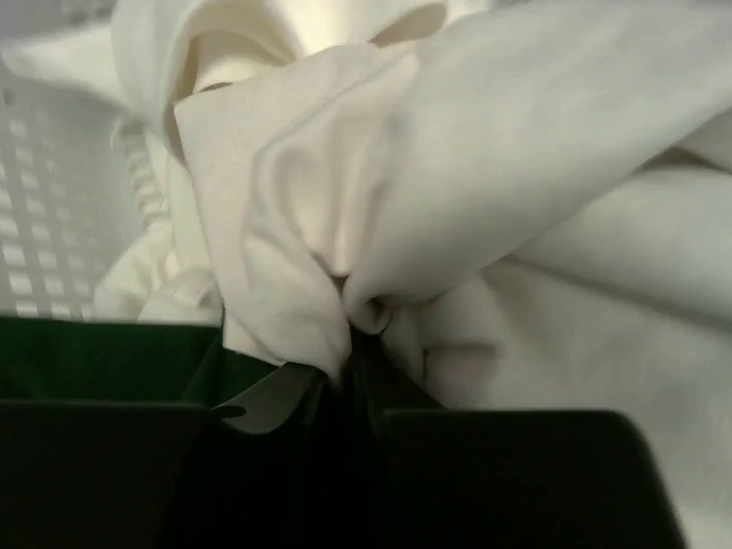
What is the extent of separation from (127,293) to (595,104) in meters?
0.180

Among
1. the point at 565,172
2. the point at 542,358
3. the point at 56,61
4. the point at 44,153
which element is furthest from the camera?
the point at 44,153

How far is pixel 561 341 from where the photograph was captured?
116 millimetres

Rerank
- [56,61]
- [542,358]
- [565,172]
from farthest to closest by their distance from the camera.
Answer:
[56,61], [542,358], [565,172]

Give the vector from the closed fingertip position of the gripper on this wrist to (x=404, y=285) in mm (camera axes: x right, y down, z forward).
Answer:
(16, -16, -38)

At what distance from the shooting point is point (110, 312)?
18.6 centimetres

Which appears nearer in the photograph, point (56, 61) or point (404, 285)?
point (404, 285)

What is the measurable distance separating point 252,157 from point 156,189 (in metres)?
0.123

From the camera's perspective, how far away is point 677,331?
11.2cm

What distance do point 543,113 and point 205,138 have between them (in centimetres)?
8.5

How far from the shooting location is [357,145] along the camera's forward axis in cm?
11.0

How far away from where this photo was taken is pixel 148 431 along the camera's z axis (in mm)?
33

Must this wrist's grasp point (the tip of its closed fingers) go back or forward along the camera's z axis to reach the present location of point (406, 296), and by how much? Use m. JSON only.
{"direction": "back", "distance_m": 0.034}

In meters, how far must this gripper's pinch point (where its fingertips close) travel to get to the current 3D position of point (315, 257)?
0.043

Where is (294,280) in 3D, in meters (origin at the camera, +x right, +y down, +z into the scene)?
(-0.017, 0.000, 0.109)

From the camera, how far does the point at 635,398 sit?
0.369ft

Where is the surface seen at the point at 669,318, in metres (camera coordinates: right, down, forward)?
(0.076, 0.009, 0.111)

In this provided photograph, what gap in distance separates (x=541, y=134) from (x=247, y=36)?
85mm

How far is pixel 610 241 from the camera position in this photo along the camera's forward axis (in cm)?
10.5

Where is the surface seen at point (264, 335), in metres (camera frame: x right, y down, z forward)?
(-0.025, 0.014, 0.112)

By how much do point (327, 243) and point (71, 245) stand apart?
0.535 ft

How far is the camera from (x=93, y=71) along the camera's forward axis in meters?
0.157

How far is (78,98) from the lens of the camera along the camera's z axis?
0.725ft

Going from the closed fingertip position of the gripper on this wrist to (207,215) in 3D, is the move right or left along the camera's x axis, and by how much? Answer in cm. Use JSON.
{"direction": "left", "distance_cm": 3.5}

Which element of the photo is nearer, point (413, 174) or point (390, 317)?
point (413, 174)
